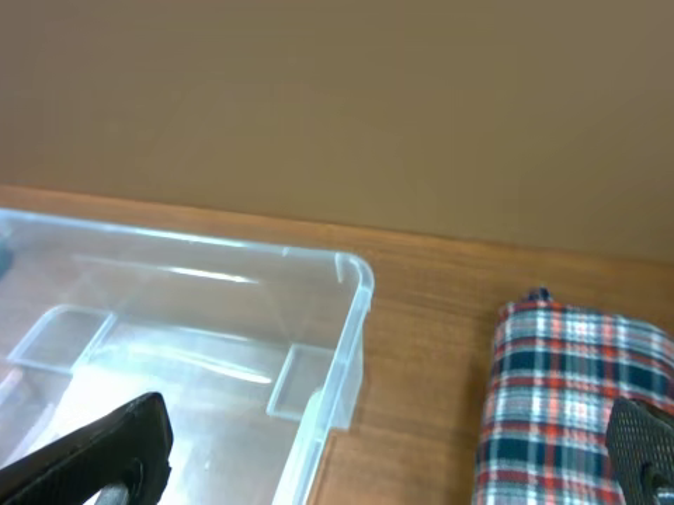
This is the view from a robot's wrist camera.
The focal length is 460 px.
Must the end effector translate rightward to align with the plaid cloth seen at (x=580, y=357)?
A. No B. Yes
B. Yes
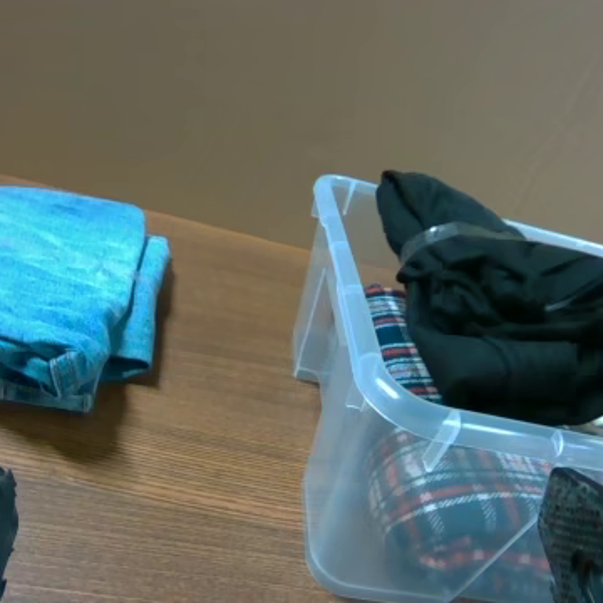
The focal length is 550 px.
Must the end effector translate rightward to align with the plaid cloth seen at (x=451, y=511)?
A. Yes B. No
A. Yes
